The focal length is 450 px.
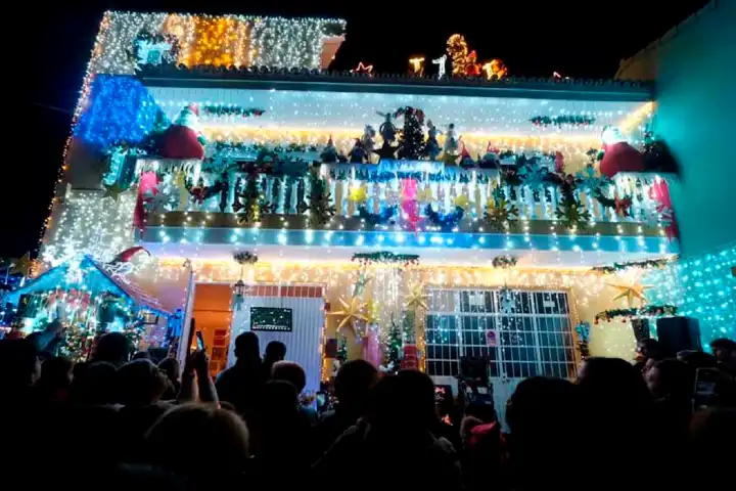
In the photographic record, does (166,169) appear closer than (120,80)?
Yes

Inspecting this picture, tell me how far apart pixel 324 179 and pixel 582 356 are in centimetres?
775

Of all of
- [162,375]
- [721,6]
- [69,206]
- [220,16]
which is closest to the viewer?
[162,375]

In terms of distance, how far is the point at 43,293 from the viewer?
905 centimetres

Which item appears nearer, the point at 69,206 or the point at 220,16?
the point at 69,206

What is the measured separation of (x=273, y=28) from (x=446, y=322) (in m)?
10.5

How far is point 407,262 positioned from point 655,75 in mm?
7851

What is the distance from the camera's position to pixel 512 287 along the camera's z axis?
11.9 m

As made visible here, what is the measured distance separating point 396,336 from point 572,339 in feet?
15.2

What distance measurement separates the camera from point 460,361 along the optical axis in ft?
32.1

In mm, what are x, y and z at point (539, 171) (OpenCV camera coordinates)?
(4012, -1736, 10531)

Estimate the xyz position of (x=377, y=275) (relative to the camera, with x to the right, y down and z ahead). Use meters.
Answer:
(0.25, 0.79, 11.71)

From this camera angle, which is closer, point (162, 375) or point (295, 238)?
point (162, 375)

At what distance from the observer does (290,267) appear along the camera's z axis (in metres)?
11.7

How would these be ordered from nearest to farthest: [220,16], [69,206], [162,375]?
1. [162,375]
2. [69,206]
3. [220,16]

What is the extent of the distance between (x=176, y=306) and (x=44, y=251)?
349cm

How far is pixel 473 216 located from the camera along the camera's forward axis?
34.9ft

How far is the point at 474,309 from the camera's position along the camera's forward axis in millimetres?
11766

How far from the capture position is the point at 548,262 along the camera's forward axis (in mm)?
11516

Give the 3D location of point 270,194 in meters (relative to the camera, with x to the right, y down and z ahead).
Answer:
(-2.28, -1.18, 10.50)

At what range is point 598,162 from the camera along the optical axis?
12.0 m

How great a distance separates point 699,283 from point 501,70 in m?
6.90

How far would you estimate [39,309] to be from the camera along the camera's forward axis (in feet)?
30.2
